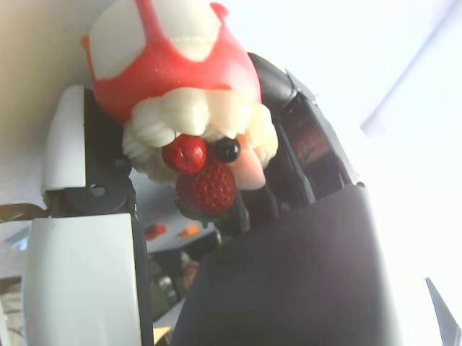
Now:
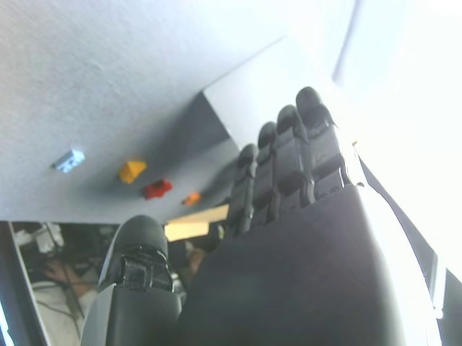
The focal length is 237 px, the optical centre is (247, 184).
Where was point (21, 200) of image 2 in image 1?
out of view
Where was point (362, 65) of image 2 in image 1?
[404, 120]
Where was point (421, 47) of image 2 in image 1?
out of view
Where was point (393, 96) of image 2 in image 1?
[437, 162]
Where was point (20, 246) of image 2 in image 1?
out of view
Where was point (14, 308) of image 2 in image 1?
out of view
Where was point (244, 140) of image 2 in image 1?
hidden
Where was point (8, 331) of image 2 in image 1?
out of view
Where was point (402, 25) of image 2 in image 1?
out of view
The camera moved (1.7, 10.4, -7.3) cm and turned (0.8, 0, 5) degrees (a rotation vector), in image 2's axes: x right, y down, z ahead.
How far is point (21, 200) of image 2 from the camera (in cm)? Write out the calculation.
Match in image 1: out of view, so can't triangulate
Estimated depth ≈ 32.7 cm
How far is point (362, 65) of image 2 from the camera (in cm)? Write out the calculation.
Match in image 1: (404, 120)
Lens distortion: small
With the camera's turn undone = (404, 120) rotated by (-0.8, 0, -5) degrees = (397, 110)
Shift in y = 110 - 65 = 45 px
Pixels from centre = 110 - 184 = -74 px
Depth = (focal length × move down - pixels from centre × move ahead) / shift = (237 × 10.4 - (-74) × (-7.3)) / 45 = (2464.8 - 540.2) / 45 = 1924.6 / 45 = 42.8 cm
